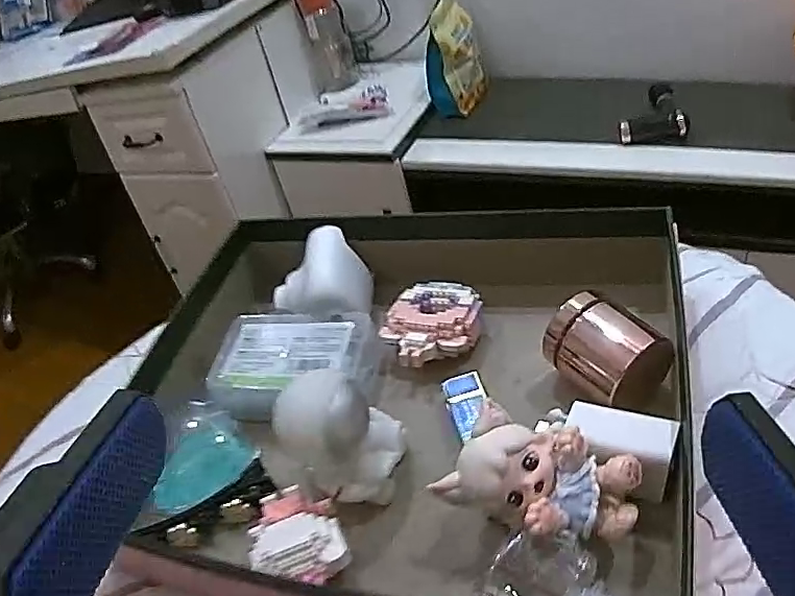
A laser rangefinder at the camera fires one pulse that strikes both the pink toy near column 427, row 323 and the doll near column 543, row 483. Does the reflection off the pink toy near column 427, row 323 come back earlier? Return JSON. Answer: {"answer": "no"}
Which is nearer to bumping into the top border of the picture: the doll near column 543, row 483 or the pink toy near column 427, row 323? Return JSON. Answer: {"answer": "the pink toy"}
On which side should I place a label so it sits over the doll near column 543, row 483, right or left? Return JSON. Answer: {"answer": "right"}
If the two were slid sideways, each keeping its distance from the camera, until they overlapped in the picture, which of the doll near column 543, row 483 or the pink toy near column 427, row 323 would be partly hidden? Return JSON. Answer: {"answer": "the pink toy"}
